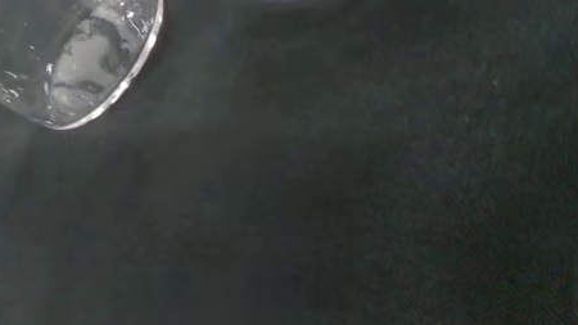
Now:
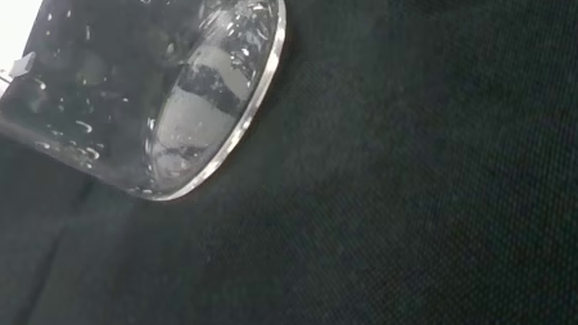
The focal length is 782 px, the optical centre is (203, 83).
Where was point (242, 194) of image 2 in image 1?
[120, 134]
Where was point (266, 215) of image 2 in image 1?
[137, 151]
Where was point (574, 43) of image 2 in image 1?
[324, 80]
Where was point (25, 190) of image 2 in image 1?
out of view
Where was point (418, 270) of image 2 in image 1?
[225, 194]
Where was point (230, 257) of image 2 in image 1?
[109, 175]
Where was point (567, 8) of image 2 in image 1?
[324, 58]
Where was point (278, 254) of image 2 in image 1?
[143, 177]
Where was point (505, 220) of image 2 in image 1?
[273, 172]
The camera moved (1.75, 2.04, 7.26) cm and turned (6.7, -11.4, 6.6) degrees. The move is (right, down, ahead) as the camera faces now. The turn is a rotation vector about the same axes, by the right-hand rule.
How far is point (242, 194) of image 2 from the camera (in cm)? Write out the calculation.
Same point in image 1: (120, 134)
Lens distortion: small
Corrected for the turn = (120, 134) rotated by (-6.7, 11.4, -6.6) degrees = (288, 227)
Shift in x = 288 - 242 = 46 px
Pixels from centre = 288 - 203 = 85 px
Depth = (focal length * move right - pixels from centre * move ahead) / shift = (782 * 1.75 - 85 * 7.26) / 46 = (1368.5 - 617.1) / 46 = 751.4 / 46 = 16.3 cm
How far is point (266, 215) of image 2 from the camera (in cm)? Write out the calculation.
Same point in image 1: (137, 151)
Lens distortion: small
Corrected for the turn = (137, 151) rotated by (-6.7, 11.4, -6.6) degrees = (307, 243)
Shift in x = 307 - 266 = 41 px
Pixels from centre = 307 - 203 = 104 px
Depth = (focal length * move right - pixels from centre * move ahead) / shift = (782 * 1.75 - 104 * 7.26) / 41 = (1368.5 - 755.04) / 41 = 613.46 / 41 = 15.0 cm
